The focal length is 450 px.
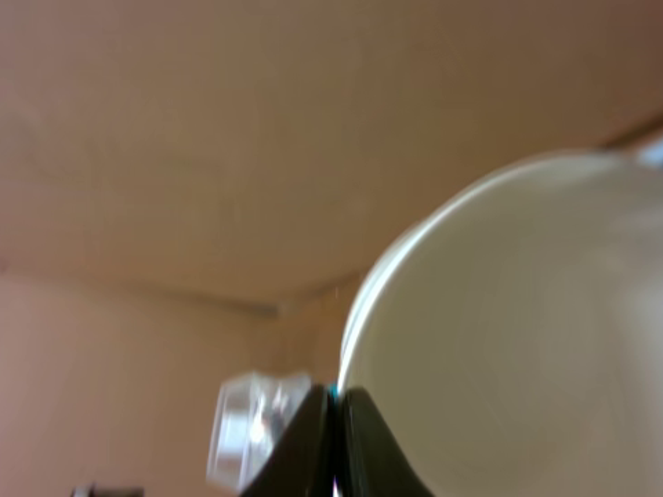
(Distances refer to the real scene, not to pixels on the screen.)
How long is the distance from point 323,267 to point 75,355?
76.5 centimetres

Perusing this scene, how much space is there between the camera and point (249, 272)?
0.80 m

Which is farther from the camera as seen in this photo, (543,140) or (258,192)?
(258,192)

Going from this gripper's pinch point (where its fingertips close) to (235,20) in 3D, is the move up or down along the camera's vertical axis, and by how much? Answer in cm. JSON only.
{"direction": "up", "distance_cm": 16.8}

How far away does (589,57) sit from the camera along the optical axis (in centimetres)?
26.0

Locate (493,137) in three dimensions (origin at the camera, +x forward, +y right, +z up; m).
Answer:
(0.342, 0.125, 0.086)

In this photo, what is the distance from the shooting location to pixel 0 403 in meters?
1.01

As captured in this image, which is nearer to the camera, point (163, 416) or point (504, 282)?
point (504, 282)

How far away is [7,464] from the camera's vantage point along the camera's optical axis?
3.267ft

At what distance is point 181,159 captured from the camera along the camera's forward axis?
1.389 feet

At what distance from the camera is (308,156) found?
39.2cm

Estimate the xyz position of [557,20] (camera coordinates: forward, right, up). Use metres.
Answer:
(0.238, 0.122, 0.124)

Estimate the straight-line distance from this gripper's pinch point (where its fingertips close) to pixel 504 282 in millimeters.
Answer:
72

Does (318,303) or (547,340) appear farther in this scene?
(318,303)

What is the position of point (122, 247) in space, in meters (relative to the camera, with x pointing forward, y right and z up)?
(0.738, -0.343, 0.001)

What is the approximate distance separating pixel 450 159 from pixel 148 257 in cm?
58.5

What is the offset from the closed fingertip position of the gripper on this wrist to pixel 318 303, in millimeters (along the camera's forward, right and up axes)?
(739, -25, -67)

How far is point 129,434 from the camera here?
1110 millimetres

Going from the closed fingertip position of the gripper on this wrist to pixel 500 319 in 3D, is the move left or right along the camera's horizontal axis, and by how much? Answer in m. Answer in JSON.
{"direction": "right", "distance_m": 0.051}

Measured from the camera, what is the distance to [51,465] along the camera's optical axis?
1030mm

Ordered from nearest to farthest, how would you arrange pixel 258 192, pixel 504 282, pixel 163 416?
1. pixel 504 282
2. pixel 258 192
3. pixel 163 416

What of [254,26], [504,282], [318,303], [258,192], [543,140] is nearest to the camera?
[504,282]

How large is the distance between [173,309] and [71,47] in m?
0.99

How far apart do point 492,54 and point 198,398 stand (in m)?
1.15

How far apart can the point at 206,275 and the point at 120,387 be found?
1.648 feet

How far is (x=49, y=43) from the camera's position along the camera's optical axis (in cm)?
29.6

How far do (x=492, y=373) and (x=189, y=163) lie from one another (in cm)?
36.7
